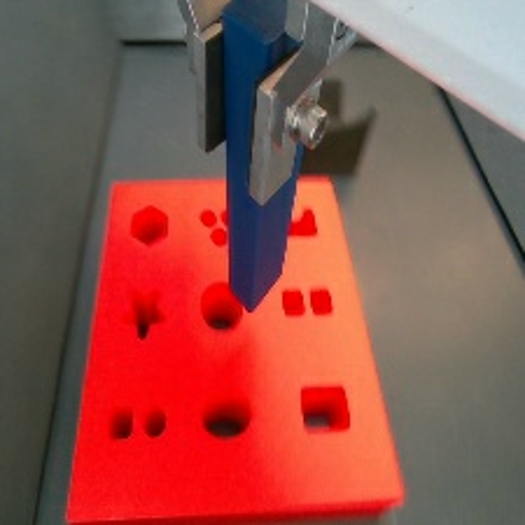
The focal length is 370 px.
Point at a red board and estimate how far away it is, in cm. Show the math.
Pixel: (197, 404)
Endpoints: (90, 354), (370, 347)
Apparent span = sqrt((370 - 90)^2 + (354 - 347)^2) = 280 px
True span: about 22.8 cm
Distance = focal length * true span / apparent span = 370 * 22.8 / 280 = 30.1 cm
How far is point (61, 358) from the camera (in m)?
0.338
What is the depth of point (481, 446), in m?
0.313
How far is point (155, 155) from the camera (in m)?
0.473
